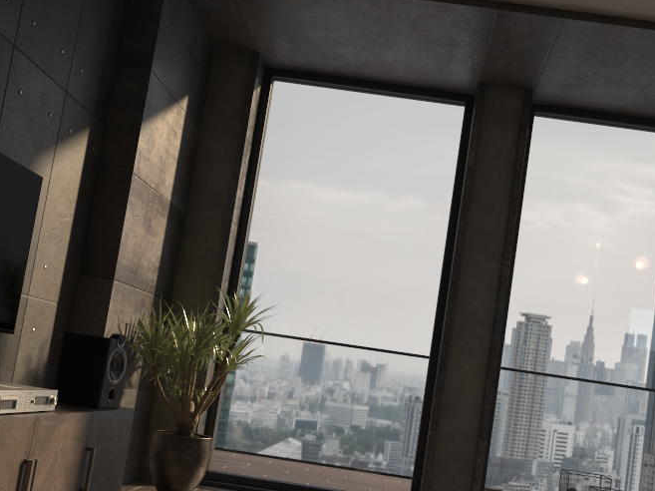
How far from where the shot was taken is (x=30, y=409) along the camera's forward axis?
3.32 m

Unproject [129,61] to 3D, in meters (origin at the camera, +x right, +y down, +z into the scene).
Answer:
(-1.11, -1.03, 5.09)

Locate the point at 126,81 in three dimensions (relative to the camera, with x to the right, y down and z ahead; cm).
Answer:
(-112, -91, 507)

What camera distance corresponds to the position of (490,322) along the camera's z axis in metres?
5.86

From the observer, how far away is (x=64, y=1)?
4316 millimetres

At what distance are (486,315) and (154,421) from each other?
7.69ft

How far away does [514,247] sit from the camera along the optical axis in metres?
6.15

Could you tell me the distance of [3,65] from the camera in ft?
12.5

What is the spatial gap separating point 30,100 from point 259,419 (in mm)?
2905

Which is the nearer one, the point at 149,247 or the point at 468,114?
the point at 149,247

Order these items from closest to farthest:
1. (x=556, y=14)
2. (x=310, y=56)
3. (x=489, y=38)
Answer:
(x=556, y=14) → (x=489, y=38) → (x=310, y=56)

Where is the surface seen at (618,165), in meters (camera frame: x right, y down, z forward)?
(2.08, -0.57, 6.23)

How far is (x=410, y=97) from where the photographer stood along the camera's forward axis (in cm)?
643

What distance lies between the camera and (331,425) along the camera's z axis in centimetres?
610

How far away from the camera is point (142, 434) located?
19.0 ft

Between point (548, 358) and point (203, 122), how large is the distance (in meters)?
2.92

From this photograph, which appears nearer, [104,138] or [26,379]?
[26,379]

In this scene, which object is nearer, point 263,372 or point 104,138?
point 104,138

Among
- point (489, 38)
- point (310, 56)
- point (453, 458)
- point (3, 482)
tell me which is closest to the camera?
point (3, 482)

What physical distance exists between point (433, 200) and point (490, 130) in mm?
635

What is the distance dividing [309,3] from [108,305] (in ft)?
6.94

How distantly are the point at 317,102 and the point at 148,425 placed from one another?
2.57 m

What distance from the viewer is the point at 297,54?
20.3 feet
